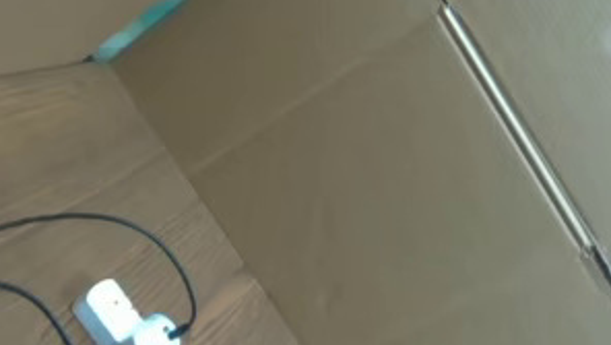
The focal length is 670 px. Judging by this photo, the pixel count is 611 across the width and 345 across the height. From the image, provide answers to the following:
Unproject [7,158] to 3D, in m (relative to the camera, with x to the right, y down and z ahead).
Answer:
(-0.319, -0.016, 0.689)

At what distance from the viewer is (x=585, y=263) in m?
0.960

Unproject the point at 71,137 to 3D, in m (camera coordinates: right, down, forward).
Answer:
(-0.294, -0.044, 0.820)

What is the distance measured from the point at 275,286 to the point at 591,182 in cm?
47.1

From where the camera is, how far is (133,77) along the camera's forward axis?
3.339 ft

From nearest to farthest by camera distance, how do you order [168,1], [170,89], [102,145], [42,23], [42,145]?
[42,23] < [42,145] < [102,145] < [168,1] < [170,89]

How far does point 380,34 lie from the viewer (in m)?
0.939

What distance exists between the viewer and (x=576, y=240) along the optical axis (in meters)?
0.955

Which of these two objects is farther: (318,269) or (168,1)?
(318,269)

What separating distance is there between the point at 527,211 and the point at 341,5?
0.380 m

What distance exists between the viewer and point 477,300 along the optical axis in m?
0.996

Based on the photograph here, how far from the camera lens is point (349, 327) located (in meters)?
1.043

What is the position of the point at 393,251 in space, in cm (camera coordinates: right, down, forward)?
(12.6, 11.7, 100.2)

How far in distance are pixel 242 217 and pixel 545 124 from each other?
44.8cm

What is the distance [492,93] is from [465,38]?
0.082 m

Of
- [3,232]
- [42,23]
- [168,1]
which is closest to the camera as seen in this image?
[3,232]

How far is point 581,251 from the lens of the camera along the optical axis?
95.6 centimetres

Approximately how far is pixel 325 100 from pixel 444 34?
0.181 metres

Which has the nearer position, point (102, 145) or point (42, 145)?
point (42, 145)

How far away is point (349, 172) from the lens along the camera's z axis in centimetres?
98.9

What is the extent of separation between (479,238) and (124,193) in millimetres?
498

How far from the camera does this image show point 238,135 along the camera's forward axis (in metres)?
1.009

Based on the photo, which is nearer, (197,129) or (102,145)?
(102,145)
